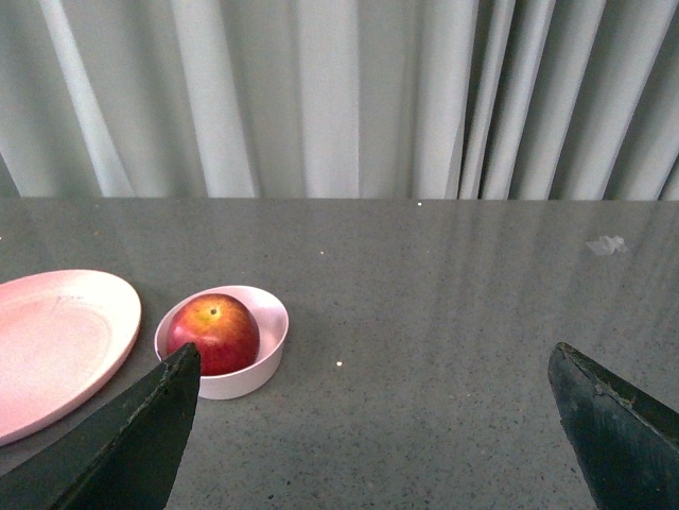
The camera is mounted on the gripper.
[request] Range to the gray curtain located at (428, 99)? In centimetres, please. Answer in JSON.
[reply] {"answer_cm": 62.4}
